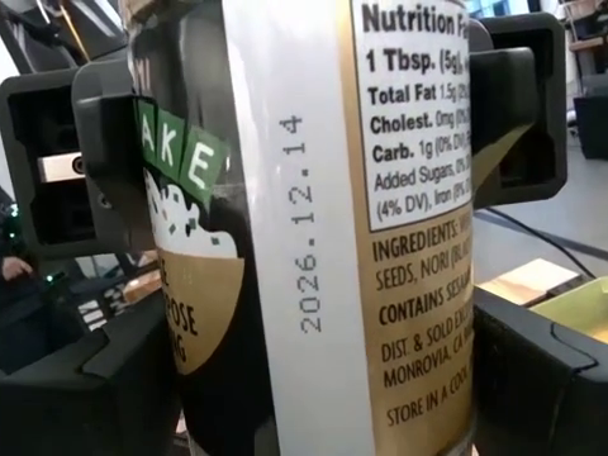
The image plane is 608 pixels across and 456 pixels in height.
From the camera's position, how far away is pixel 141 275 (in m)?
1.585

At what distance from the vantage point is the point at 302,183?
0.060 meters

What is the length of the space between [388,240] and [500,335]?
0.037 m

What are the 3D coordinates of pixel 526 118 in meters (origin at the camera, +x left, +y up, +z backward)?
(-0.035, 0.018, -0.067)

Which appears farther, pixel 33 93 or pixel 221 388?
pixel 33 93

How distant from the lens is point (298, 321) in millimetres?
64

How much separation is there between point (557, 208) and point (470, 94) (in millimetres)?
3074

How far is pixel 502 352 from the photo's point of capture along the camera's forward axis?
8.3 centimetres

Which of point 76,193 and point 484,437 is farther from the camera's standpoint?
point 76,193

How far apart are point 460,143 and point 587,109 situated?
361.4 cm

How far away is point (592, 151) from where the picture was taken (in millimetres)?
3096

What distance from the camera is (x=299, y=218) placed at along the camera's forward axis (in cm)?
6.1

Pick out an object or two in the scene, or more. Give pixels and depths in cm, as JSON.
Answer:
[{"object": "jar", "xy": [298, 228], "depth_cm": 6.1}, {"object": "label", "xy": [412, 190], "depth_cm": 6.5}]

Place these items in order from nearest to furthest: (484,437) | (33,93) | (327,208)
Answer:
(327,208) → (484,437) → (33,93)

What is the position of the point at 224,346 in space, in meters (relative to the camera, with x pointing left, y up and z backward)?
(0.013, -0.019, -0.067)

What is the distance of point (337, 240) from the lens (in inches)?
2.44

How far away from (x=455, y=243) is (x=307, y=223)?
0.091 ft

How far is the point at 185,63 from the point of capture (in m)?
0.062
